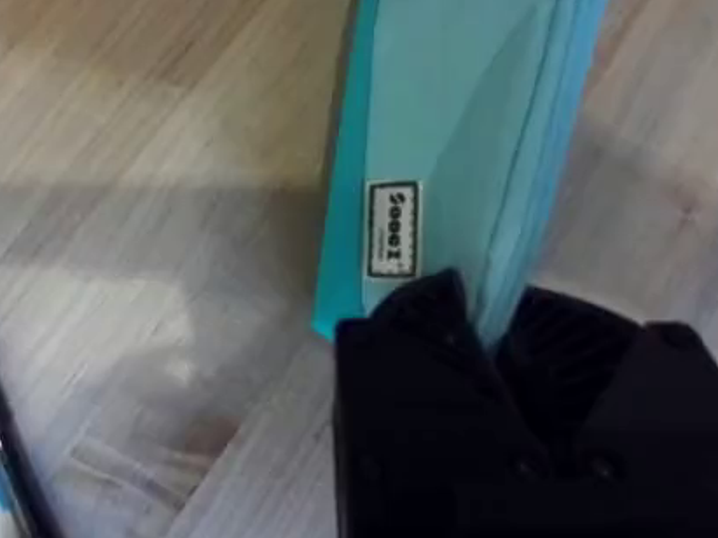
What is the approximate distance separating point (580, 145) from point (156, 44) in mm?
191

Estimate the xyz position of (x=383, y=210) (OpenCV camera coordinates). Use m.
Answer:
(0.008, -0.019, 0.207)

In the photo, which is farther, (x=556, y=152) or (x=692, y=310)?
(x=692, y=310)

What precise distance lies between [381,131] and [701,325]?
0.20 metres

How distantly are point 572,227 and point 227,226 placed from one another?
155mm

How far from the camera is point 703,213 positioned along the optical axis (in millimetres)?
319

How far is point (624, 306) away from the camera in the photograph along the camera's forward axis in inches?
11.82

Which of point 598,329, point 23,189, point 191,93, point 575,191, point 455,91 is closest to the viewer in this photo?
point 598,329

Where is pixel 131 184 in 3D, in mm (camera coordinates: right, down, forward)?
(-84, -31, 231)

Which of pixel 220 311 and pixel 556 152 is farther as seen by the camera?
pixel 220 311

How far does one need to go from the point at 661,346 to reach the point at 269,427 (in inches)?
5.63

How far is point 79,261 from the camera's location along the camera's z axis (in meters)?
0.22

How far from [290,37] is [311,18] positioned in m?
0.01

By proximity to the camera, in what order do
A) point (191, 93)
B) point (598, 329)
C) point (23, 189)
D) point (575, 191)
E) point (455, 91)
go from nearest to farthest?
point (598, 329)
point (455, 91)
point (23, 189)
point (191, 93)
point (575, 191)

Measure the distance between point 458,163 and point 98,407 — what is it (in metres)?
0.15

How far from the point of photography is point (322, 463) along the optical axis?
25.0cm

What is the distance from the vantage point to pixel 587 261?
0.30 metres

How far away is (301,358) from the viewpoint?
0.25 m

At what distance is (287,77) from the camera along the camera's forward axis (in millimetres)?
254

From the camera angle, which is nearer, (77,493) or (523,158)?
(523,158)

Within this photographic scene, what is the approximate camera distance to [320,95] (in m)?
0.26

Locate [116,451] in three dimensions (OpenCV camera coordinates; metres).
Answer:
(-0.087, 0.066, 0.225)

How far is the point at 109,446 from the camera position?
0.22m
